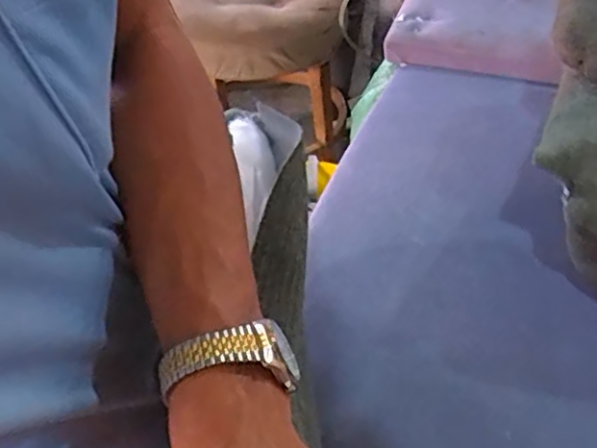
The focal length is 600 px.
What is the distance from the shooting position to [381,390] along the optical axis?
0.551 metres

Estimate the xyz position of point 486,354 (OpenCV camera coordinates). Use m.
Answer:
(0.181, 0.125, 0.558)

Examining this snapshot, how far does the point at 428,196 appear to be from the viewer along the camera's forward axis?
72.4cm

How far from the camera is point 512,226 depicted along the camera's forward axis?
66.2 centimetres

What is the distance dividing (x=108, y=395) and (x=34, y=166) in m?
0.131

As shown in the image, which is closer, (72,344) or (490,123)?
(72,344)

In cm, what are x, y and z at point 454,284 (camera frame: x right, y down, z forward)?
(16.7, 6.4, 62.5)

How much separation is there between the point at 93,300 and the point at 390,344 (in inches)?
12.94

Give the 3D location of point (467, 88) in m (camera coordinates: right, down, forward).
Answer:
(0.257, -0.205, 0.883)

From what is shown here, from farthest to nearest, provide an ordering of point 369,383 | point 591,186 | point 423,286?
point 423,286
point 369,383
point 591,186

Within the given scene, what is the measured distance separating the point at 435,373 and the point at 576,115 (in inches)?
11.93

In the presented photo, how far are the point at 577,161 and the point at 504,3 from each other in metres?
0.551

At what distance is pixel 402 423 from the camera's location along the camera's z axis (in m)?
0.527

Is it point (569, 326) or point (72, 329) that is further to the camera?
point (569, 326)

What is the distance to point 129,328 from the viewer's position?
344 mm

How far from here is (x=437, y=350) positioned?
1.859 ft

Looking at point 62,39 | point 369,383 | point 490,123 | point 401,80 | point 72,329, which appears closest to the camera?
point 62,39

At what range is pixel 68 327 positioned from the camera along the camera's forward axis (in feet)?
1.007

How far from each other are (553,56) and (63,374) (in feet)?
2.620

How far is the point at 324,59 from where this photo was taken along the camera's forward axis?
4.543ft

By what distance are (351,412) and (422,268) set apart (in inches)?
7.00

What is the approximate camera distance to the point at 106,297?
32.7cm

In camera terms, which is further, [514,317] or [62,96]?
[514,317]
